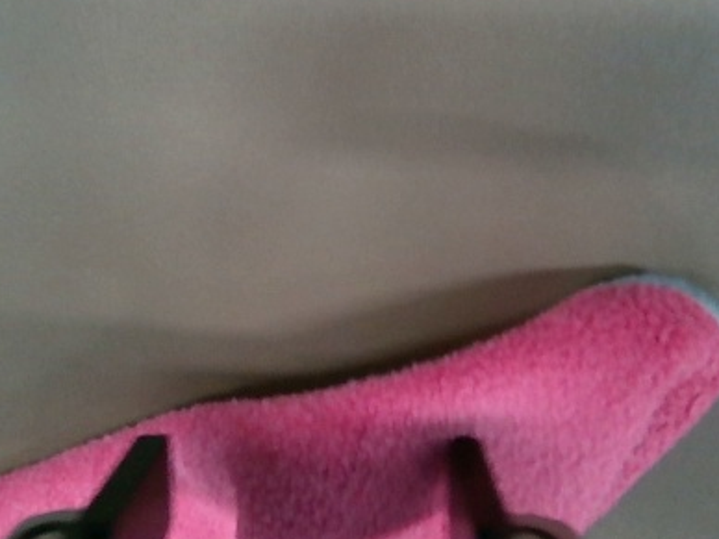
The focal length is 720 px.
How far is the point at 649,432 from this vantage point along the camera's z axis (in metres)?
0.16

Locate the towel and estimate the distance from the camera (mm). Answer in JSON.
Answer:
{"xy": [562, 388], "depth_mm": 152}

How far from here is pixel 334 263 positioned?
16.3 centimetres

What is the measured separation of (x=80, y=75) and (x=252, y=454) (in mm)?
90

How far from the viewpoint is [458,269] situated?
16.2 cm

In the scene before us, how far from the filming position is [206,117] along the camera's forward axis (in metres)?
0.15

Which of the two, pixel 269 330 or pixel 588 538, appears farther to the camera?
pixel 588 538

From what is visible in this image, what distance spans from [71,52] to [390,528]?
0.403ft

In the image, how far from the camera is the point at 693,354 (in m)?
0.15

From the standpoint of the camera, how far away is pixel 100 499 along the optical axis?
13.2cm

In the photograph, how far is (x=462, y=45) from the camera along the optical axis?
14.2 centimetres

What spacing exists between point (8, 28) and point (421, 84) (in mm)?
85

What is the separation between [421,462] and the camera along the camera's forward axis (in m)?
0.16

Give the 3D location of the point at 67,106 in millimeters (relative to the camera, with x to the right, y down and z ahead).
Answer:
(-62, -35, 149)

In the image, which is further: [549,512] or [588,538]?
[588,538]

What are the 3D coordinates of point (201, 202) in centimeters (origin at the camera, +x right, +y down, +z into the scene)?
(-3.5, -1.5, 15.7)

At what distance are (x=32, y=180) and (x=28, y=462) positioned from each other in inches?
3.07
